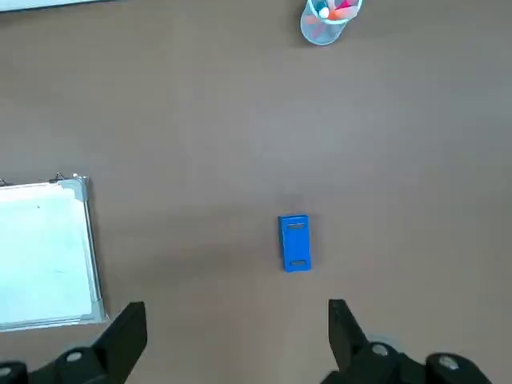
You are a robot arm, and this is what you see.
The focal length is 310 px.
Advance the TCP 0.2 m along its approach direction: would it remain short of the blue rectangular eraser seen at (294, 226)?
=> Yes
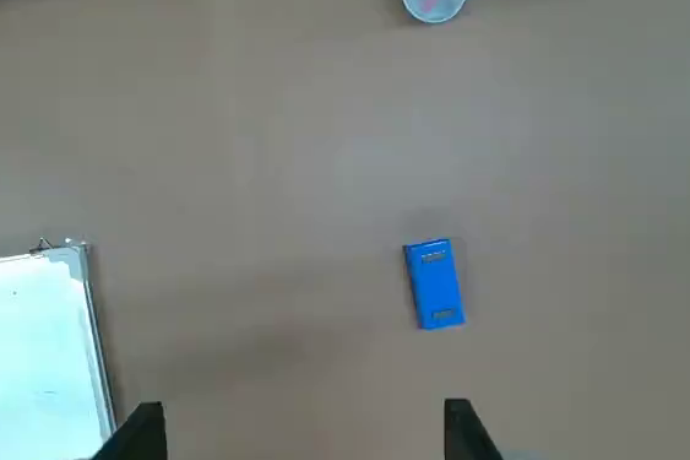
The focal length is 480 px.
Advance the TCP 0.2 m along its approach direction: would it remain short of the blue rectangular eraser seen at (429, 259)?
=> Yes
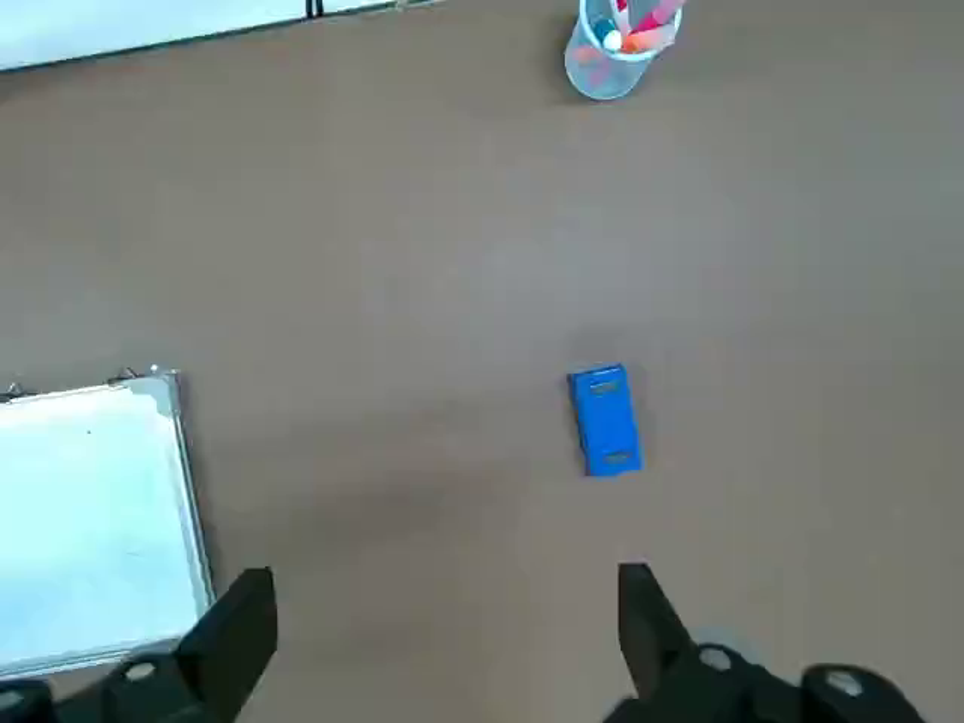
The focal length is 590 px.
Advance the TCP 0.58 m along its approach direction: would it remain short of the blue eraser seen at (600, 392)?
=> No
